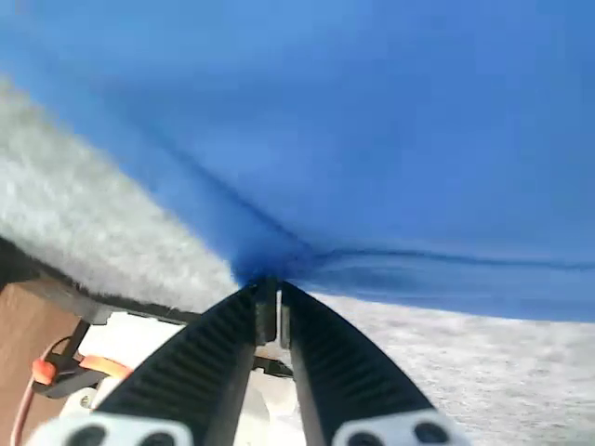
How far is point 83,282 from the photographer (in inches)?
6.81

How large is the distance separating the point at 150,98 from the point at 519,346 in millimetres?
124

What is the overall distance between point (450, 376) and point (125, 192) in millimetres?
136

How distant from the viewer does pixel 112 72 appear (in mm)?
76

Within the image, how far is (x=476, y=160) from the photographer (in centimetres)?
7.3

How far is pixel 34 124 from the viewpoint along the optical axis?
0.094 metres

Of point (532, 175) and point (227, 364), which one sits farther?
point (227, 364)

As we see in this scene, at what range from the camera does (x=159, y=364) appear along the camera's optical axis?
9.1cm

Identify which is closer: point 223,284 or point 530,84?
point 530,84

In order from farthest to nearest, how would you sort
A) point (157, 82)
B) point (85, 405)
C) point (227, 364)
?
point (85, 405)
point (227, 364)
point (157, 82)

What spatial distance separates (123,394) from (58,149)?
0.059 meters

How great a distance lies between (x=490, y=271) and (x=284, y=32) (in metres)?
0.073

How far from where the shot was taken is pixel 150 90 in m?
0.078

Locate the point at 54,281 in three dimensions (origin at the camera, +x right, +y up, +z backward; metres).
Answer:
(-0.104, -0.024, -0.173)

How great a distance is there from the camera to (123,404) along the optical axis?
79mm

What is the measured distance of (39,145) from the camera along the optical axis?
0.100 metres

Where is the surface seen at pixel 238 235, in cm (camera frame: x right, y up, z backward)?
(-1.8, -0.3, -11.3)

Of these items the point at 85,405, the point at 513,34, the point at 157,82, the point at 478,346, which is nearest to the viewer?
the point at 513,34

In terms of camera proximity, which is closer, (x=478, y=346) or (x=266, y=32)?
(x=266, y=32)

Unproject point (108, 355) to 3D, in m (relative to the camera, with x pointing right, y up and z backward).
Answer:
(-0.096, -0.064, -0.204)

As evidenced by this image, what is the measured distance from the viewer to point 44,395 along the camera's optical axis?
0.688ft

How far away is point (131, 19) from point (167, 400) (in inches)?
2.71
